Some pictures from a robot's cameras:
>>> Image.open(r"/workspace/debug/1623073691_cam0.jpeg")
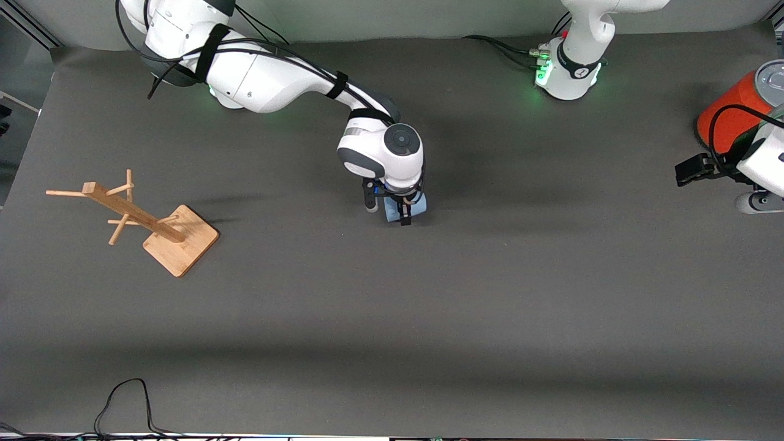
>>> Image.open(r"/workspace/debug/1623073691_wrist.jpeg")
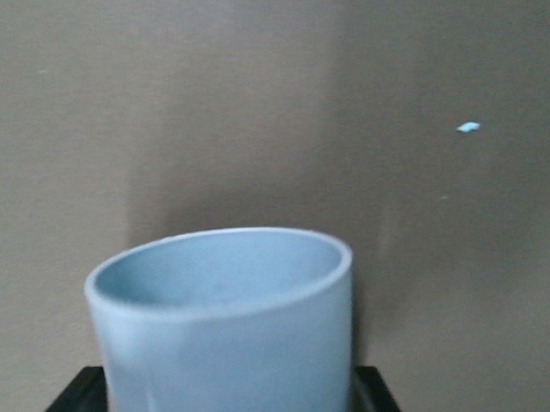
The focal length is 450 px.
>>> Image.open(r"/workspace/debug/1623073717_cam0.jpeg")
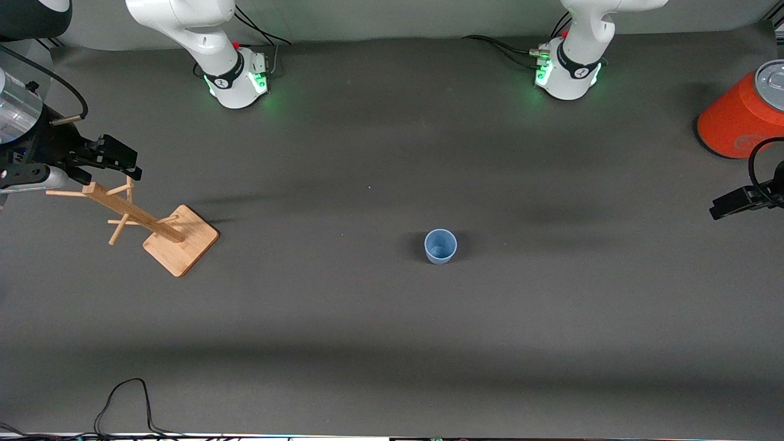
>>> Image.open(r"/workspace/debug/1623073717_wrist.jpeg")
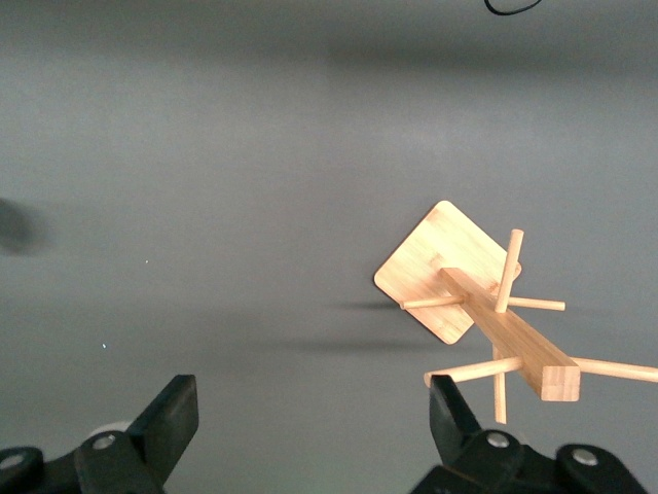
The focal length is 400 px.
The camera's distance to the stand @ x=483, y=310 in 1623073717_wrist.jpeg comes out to thirty-nine centimetres.
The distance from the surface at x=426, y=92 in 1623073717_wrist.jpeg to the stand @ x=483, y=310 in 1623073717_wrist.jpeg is thirty-four centimetres.
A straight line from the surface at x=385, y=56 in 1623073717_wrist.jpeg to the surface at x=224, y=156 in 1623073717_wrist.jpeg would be twenty-seven centimetres long.
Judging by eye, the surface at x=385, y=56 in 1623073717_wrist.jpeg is fifty-seven centimetres from the camera.
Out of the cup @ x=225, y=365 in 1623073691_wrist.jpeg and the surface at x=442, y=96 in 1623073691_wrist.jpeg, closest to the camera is the cup @ x=225, y=365 in 1623073691_wrist.jpeg.
